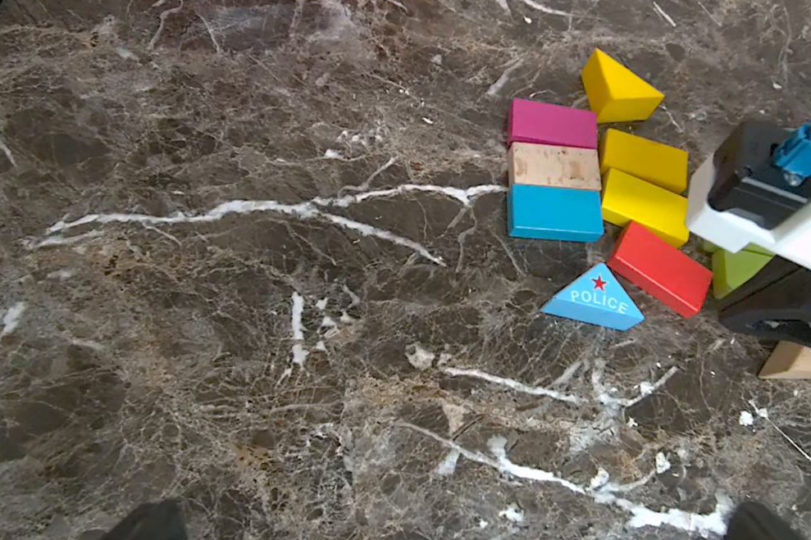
The pink block is located twelve inches from the end effector's fingertips.
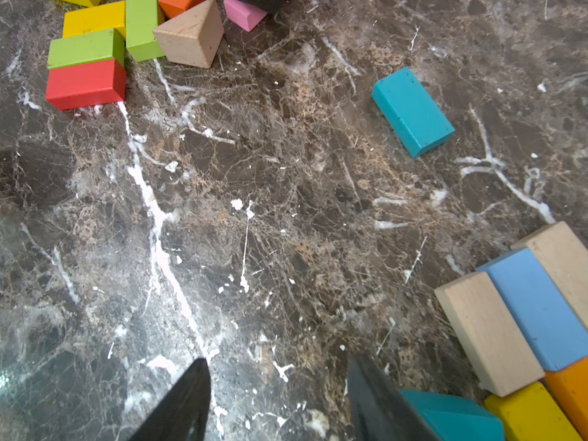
The light green block at pixel column 97, row 46 is located eleven inches from the end effector's fingertips.
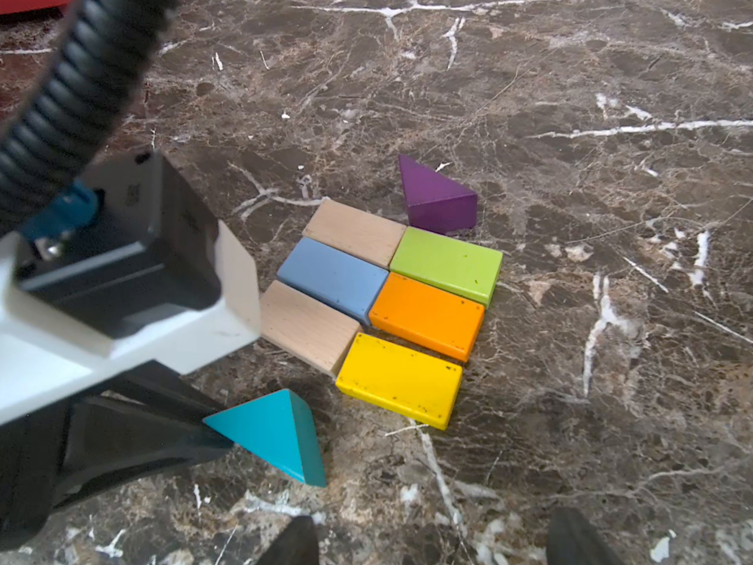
The yellow brick at pixel column 397, row 378 is located four inches from the end effector's fingertips.
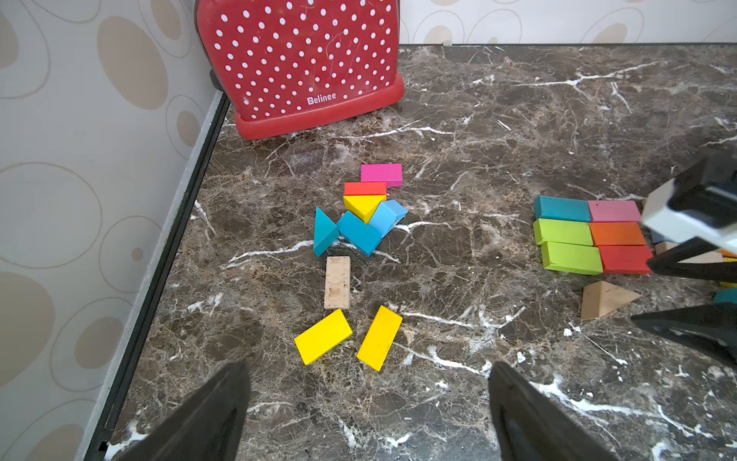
The red dotted toaster is located fourteen inches from the end effector's fingertips.
